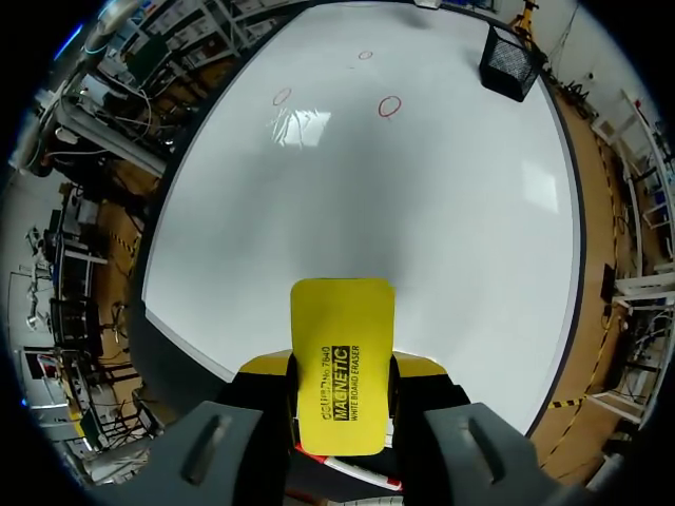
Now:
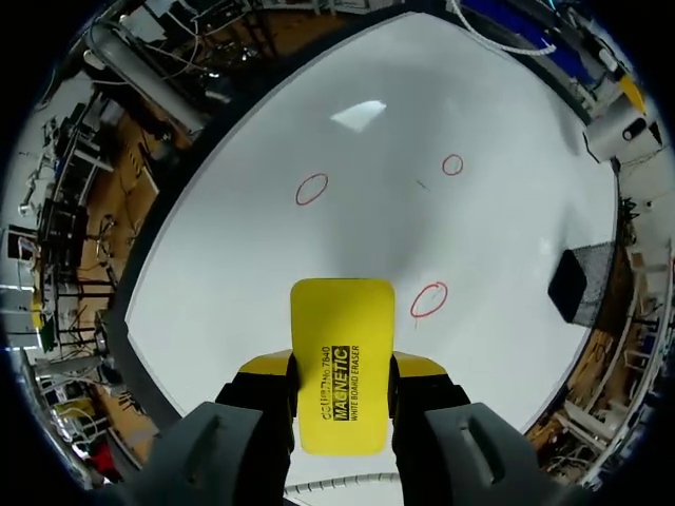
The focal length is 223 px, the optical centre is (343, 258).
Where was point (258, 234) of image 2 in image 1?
[253, 130]
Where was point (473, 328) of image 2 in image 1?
[436, 111]
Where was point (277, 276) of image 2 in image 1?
[275, 141]
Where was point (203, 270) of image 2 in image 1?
[213, 178]
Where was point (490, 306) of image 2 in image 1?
[439, 97]
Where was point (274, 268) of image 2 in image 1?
[271, 138]
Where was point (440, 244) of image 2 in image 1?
[377, 82]
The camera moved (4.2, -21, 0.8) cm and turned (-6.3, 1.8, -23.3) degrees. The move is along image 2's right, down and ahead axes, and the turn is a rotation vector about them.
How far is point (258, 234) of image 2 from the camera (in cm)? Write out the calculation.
Match in image 1: (253, 130)
Lens distortion: too large to triangulate
Depth ≈ 21.7 cm
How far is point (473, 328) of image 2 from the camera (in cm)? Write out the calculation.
Match in image 1: (436, 111)
Lens distortion: too large to triangulate
Depth ≈ 18.6 cm
